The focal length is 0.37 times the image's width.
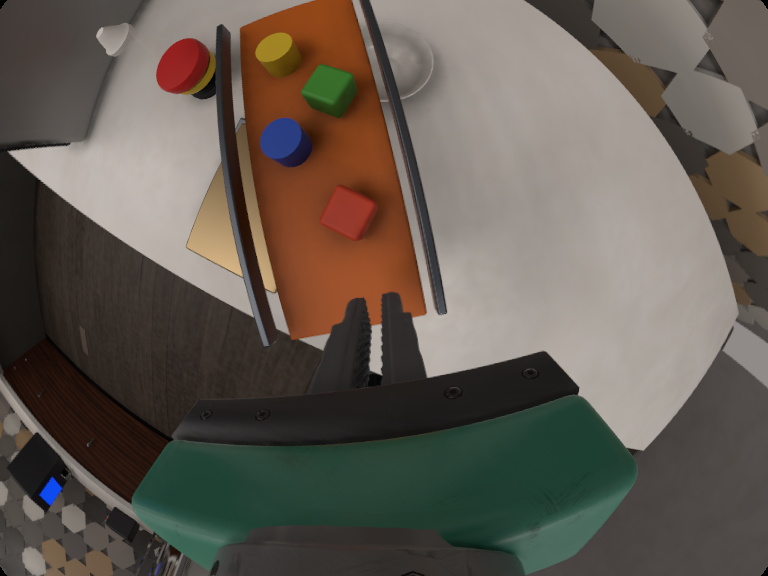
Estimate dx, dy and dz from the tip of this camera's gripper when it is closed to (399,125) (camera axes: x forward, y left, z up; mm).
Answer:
(8, -17, 139)

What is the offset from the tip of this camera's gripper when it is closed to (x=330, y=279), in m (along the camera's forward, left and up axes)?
(0.061, 0.042, 0.023)

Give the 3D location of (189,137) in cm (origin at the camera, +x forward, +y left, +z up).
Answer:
(34.9, 32.1, 24.8)

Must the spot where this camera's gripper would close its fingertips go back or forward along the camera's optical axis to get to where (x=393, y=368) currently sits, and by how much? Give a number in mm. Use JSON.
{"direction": "back", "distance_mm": 87}

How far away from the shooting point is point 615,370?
0.530 metres

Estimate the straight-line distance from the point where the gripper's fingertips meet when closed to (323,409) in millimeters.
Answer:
119

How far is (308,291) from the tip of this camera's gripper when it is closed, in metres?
0.090

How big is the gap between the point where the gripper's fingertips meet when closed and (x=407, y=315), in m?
0.048

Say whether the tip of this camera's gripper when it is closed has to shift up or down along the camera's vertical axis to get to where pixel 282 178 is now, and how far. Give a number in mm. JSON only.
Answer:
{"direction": "up", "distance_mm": 113}

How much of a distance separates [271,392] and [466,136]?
1850 millimetres

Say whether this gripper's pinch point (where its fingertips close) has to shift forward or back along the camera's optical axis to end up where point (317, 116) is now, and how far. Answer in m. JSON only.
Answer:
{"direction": "forward", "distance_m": 0.035}

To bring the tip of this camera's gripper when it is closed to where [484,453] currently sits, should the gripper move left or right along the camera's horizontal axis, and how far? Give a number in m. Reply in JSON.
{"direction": "right", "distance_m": 0.023}

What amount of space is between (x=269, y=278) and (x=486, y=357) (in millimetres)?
396

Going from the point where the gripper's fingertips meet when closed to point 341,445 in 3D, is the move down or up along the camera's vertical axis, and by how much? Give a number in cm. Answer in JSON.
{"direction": "down", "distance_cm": 1.8}

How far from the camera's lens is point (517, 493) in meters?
0.035

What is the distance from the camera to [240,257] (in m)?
0.215

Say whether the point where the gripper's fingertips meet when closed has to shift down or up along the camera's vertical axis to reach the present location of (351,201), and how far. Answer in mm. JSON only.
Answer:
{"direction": "up", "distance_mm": 79}

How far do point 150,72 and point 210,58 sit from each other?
0.204m

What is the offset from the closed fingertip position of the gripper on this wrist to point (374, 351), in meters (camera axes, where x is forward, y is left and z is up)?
(0.304, 0.012, -0.095)

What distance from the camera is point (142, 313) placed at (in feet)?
4.964
